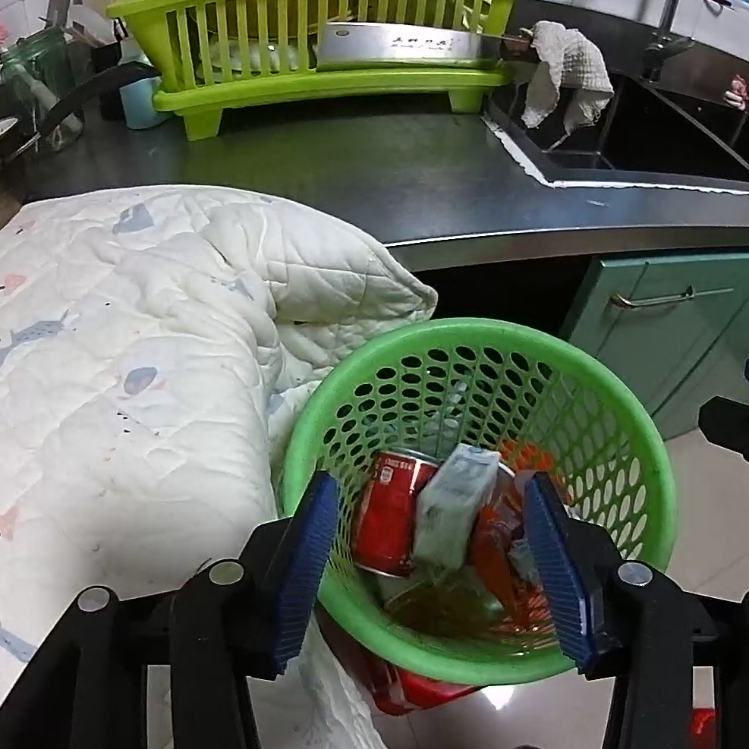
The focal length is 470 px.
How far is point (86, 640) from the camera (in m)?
0.052
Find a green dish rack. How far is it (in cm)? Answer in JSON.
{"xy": [313, 26], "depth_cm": 35.1}
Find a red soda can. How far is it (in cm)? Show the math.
Position in the image: (385, 520)
Edges: (359, 503), (414, 517)
Size in the image = sqrt((414 - 359)^2 + (517 - 503)^2) = 57 px
Actual size ≈ 4.9 cm
Distance from the camera = focal length * actual size / size in the image = 470 * 4.9 / 57 = 40.4 cm
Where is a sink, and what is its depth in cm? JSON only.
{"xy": [655, 133], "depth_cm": 69.9}
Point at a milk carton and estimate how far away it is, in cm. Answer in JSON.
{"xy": [454, 505], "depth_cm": 37.5}
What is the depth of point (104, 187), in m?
0.356
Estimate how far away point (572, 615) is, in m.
0.074
